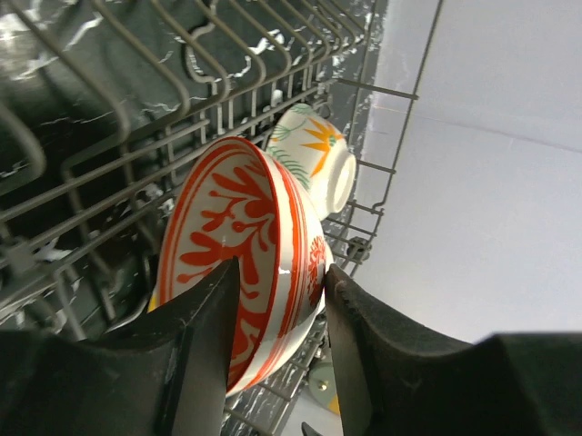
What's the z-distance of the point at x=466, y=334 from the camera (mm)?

845mm

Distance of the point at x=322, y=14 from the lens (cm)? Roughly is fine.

32cm

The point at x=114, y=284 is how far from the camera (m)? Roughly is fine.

0.19m

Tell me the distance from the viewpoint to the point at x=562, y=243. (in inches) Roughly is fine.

25in

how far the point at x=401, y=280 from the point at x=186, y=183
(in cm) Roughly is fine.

75cm

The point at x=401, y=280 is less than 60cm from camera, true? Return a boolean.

false

